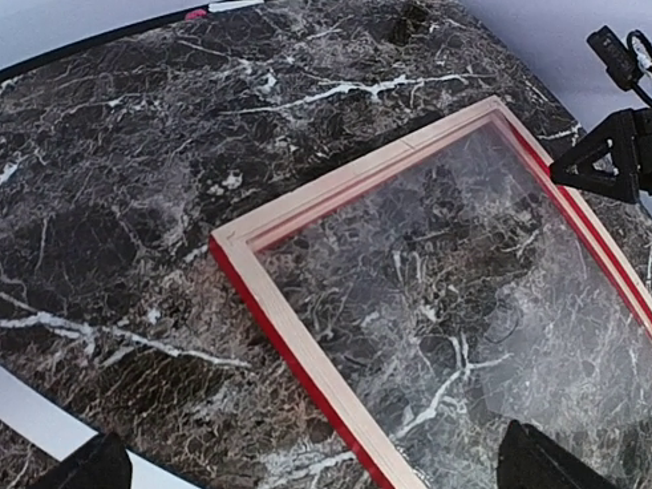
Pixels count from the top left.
straight-line distance the surface at [316, 262] to the surface at [578, 177] = 221mm.
the surface at [316, 262] distance to camera = 301mm.
estimated depth of the surface at [578, 177] = 326mm.
point-to-point distance the surface at [37, 149]–the surface at [16, 198] = 41mm.
farther from lens, the surface at [627, 136] or the surface at [190, 441] = The surface at [627, 136].
camera-to-surface at [37, 149] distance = 264mm.
